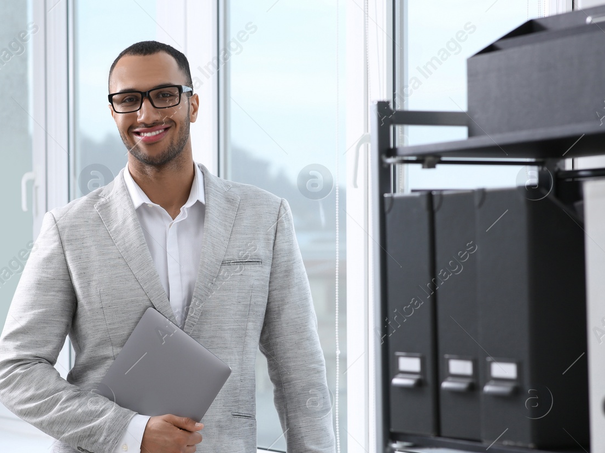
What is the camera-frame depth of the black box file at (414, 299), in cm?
368.1
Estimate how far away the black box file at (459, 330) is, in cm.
363.5
